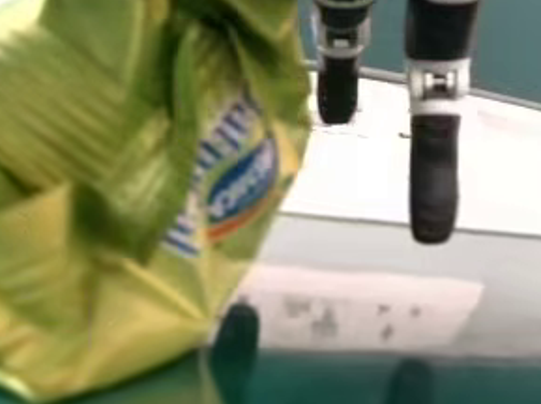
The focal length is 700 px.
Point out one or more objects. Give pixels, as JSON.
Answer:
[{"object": "packet", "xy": [98, 171]}]

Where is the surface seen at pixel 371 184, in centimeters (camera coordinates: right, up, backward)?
(6.6, 1.1, -45.5)

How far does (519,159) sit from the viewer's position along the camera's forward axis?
0.493 meters

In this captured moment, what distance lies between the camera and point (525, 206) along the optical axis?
0.469 m

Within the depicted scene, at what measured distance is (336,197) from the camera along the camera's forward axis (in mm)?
449

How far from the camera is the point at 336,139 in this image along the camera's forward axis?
0.468 meters

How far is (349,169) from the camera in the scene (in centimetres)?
45.4

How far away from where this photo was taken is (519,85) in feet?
1.894

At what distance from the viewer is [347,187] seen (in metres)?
0.450

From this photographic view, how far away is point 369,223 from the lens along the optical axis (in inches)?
17.43
